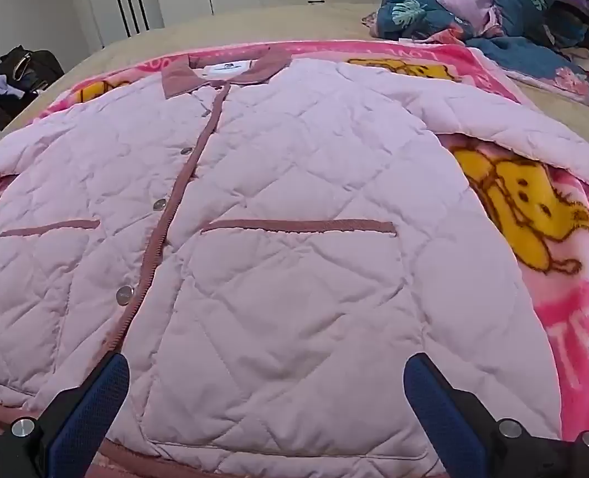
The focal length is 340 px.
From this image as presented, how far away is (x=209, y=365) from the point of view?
0.165 m

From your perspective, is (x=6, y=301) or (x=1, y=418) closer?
(x=1, y=418)

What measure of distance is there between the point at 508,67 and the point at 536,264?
2.239ft

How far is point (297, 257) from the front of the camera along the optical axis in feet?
0.734

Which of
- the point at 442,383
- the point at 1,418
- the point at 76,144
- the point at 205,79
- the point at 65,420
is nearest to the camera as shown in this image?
the point at 65,420

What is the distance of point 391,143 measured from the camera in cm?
33.1

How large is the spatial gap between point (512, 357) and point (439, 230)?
0.110 meters

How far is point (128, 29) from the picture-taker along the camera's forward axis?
2632 millimetres

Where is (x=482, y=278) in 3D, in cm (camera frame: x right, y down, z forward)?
(12.3, 2.3, 19.6)

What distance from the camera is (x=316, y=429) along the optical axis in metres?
0.141

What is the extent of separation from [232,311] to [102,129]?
0.419 meters

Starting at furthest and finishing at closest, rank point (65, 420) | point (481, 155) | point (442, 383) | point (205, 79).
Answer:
point (205, 79) > point (481, 155) > point (442, 383) > point (65, 420)

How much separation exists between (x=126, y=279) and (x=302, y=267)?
0.129m

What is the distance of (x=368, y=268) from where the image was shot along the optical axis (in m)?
0.213

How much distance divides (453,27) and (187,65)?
69.8 centimetres

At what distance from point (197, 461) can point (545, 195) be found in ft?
1.281

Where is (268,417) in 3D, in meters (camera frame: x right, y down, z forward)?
(-0.011, 0.084, 0.145)

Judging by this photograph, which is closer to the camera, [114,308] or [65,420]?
[65,420]

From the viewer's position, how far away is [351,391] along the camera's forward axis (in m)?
0.152

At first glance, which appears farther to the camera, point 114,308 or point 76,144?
point 76,144

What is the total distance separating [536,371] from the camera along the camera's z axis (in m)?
0.143

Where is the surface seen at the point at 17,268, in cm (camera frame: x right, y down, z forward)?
(-24.3, 2.1, 22.5)

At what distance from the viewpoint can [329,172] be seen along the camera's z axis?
0.987 feet
